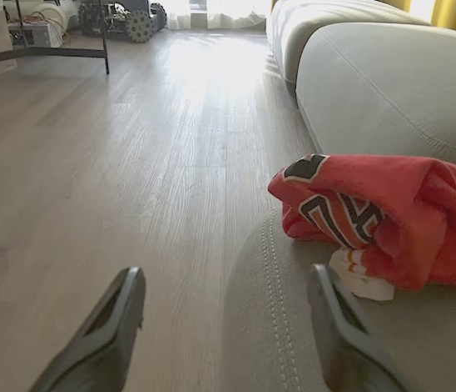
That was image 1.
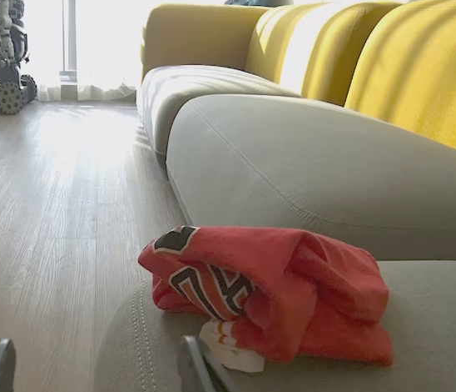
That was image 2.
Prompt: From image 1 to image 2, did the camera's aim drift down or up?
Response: Up.

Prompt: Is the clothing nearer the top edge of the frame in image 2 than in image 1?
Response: No.

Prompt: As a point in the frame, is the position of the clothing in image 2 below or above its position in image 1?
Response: Below.

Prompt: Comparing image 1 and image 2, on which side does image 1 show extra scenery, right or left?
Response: Left.

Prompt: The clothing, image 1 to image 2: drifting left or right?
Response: Left.

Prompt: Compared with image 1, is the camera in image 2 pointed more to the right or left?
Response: Right.

